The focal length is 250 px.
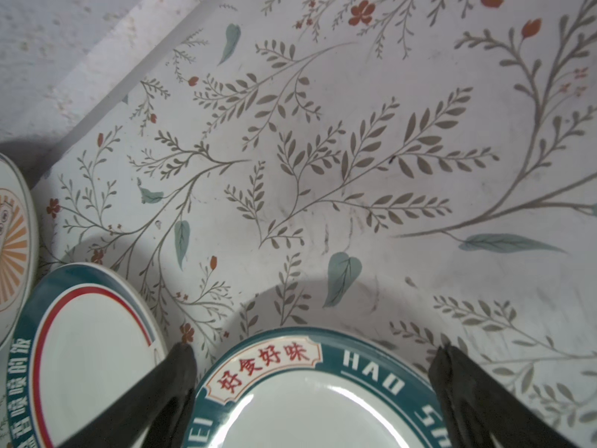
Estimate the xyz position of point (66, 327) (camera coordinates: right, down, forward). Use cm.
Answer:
(-18.9, 7.9, 22.4)

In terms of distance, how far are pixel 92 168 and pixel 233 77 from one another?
151 millimetres

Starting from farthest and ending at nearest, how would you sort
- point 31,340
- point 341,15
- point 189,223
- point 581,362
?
point 31,340, point 189,223, point 341,15, point 581,362

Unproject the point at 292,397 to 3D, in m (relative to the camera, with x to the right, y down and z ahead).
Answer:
(-0.003, 0.091, 0.144)

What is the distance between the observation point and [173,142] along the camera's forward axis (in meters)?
0.20

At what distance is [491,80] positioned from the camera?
0.11m

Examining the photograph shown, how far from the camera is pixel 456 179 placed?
119 millimetres

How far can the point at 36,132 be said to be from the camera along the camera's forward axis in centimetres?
27.2

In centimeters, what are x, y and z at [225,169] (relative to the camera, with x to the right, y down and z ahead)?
(-4.9, -3.5, 17.6)

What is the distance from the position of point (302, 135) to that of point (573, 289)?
0.15m

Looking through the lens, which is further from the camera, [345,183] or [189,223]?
[189,223]

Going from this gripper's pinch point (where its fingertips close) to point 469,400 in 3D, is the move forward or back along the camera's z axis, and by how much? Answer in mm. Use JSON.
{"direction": "back", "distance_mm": 21}

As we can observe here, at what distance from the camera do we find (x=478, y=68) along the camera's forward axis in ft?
0.38

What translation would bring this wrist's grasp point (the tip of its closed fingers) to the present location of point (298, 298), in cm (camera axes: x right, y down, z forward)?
(-0.7, -0.7, 5.6)

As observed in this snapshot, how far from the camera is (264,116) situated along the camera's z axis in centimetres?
16.5

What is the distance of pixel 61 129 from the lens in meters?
0.28

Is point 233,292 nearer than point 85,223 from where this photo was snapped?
Yes

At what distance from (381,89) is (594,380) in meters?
0.16

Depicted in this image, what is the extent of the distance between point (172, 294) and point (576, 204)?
238 mm

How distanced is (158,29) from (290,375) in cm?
27.6

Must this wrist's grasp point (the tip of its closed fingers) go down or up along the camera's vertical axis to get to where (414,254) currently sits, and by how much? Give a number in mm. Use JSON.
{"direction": "up", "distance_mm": 33}

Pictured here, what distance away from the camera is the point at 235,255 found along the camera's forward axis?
0.558 ft

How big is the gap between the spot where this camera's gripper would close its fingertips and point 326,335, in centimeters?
3.1

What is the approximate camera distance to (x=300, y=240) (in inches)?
5.98

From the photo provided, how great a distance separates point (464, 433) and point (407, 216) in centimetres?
8.4

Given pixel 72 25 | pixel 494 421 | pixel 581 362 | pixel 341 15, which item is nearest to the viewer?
pixel 494 421

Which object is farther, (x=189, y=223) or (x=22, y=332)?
(x=22, y=332)
